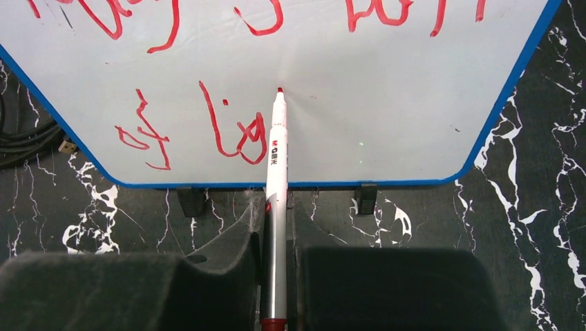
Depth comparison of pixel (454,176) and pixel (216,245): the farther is pixel (454,176).
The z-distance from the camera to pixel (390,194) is 10.5 inches.
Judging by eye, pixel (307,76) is 6.9 inches from the camera.
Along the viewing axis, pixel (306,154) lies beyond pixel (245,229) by 4.8 inches.
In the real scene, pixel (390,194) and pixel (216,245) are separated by 8.2 inches, point to point.
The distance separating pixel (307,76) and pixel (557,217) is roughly 9.8 inches.
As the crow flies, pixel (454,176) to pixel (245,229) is 7.5 inches.
